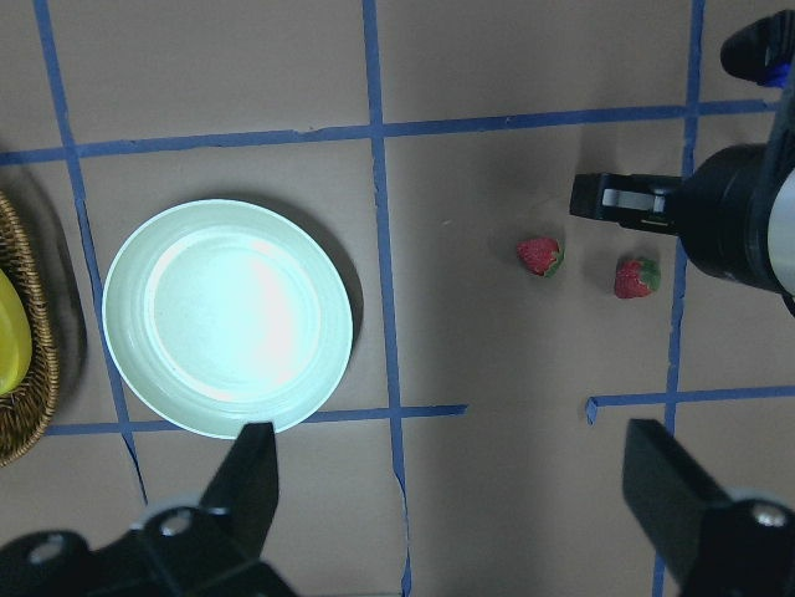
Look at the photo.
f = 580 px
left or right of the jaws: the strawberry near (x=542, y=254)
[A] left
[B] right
B
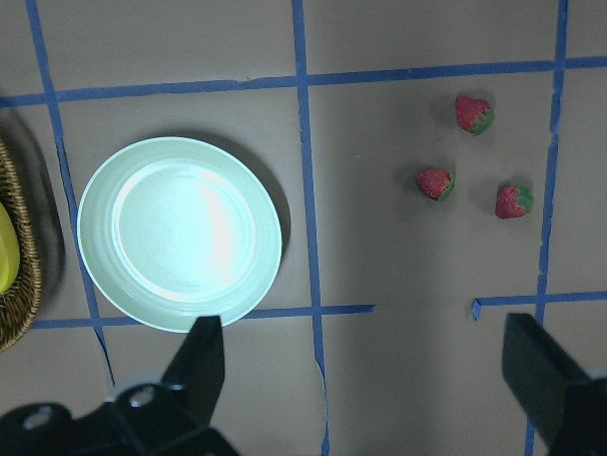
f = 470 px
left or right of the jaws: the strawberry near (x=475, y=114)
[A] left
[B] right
B
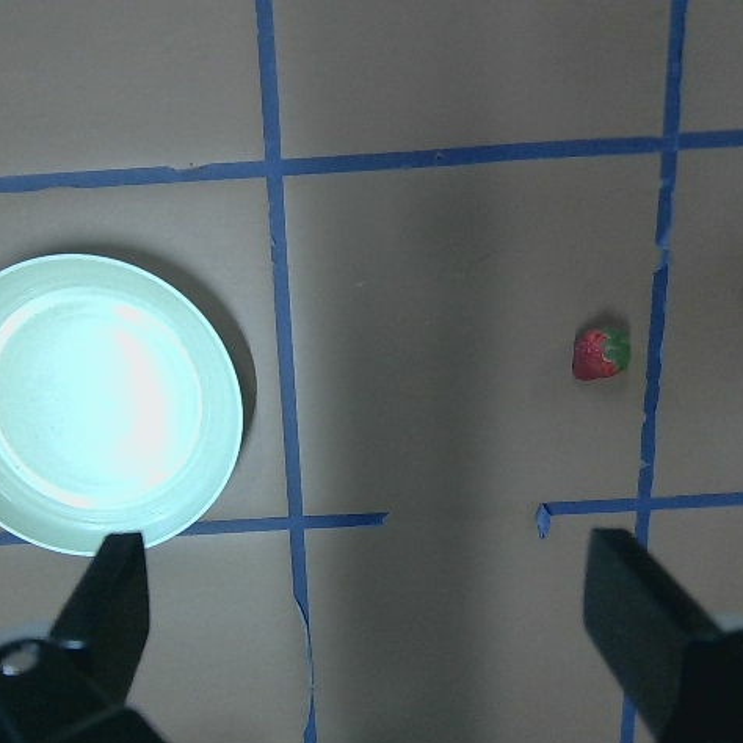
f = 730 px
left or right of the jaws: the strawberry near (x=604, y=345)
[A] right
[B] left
A
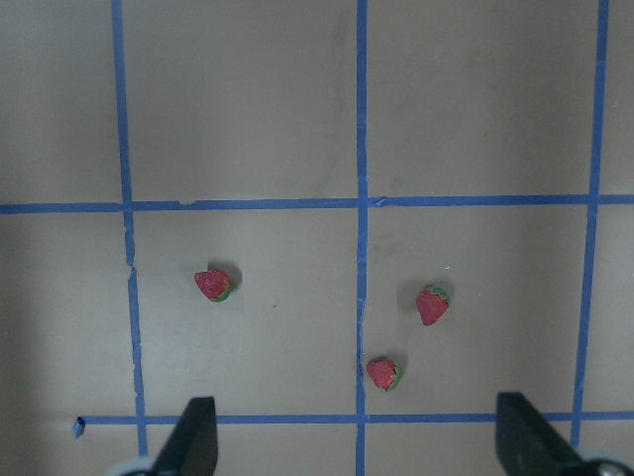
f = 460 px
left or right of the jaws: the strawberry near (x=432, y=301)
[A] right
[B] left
A
